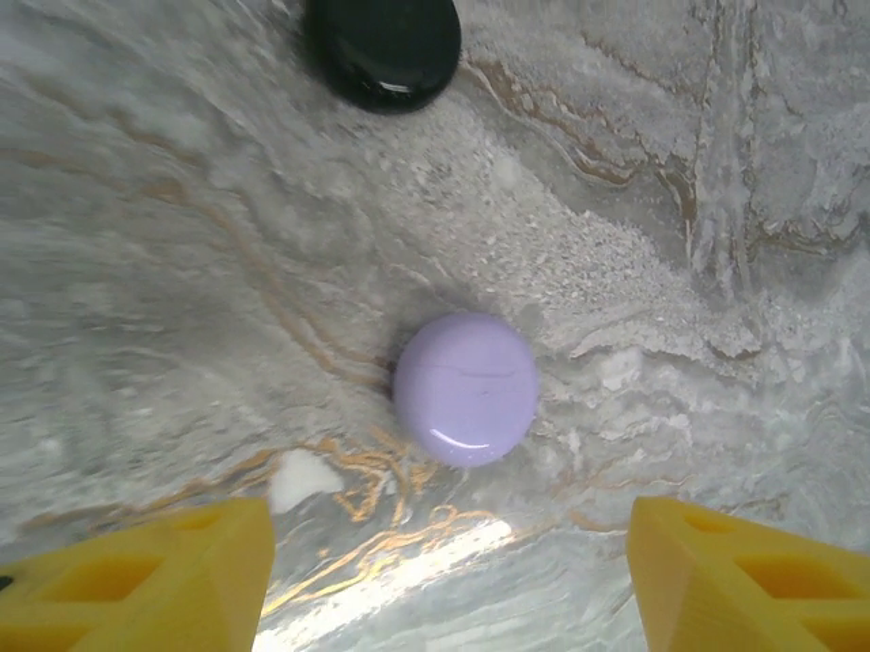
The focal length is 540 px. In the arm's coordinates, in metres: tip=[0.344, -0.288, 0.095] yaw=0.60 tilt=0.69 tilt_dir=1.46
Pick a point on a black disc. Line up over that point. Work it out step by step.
Black disc: at (388, 53)
Going straight down, the gripper lands at: (326, 454)
Error right in the image ~ 0.011 m
Error up in the image ~ 0.119 m
Image right, in the arm's axes = (cos(yaw), sin(yaw)) = (cos(0.60), sin(0.60)) = (0.825, 0.565)
Image up, in the arm's axes = (-sin(yaw), cos(yaw)) = (-0.565, 0.825)
Move = error right * image right + error up * image up = 0.011 * (0.825, 0.565) + 0.119 * (-0.565, 0.825) = (-0.058, 0.104) m
New position = tip + move = (0.344, -0.288) + (-0.058, 0.104) = (0.286, -0.184) m
Distance to move = sqrt((-0.058)**2 + 0.104**2) = 0.119 m
Lined up to begin with (within 0.02 m)? 0.119 >= 0.02, so no
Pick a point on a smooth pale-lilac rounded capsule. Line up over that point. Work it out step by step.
Smooth pale-lilac rounded capsule: at (466, 374)
Going straight down, the gripper lands at: (326, 454)
Error right in the image ~ 0.037 m
Error up in the image ~ 0.024 m
Image right, in the arm's axes = (cos(yaw), sin(yaw)) = (cos(0.60), sin(0.60)) = (0.825, 0.565)
Image up, in the arm's axes = (-sin(yaw), cos(yaw)) = (-0.565, 0.825)
Move = error right * image right + error up * image up = 0.037 * (0.825, 0.565) + 0.024 * (-0.565, 0.825) = (0.017, 0.041) m
New position = tip + move = (0.344, -0.288) + (0.017, 0.041) = (0.361, -0.247) m
Distance to move = sqrt(0.017**2 + 0.041**2) = 0.044 m
Lined up to begin with (within 0.02 m)? 0.044 >= 0.02, so no
